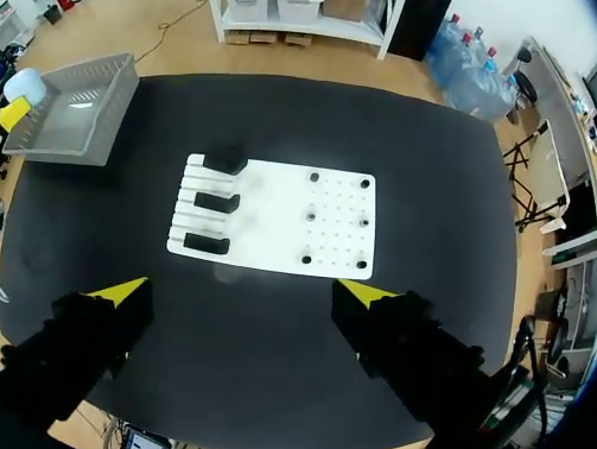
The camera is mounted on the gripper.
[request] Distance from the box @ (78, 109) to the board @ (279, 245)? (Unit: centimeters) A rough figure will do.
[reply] 55 cm
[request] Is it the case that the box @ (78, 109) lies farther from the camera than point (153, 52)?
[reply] no
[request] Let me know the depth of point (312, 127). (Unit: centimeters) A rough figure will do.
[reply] 39 cm
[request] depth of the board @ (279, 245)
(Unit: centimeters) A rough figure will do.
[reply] 34 cm
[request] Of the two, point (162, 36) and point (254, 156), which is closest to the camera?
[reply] point (254, 156)
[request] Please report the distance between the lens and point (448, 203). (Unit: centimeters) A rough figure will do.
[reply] 39 cm
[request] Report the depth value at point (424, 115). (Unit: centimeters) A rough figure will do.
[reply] 43 cm
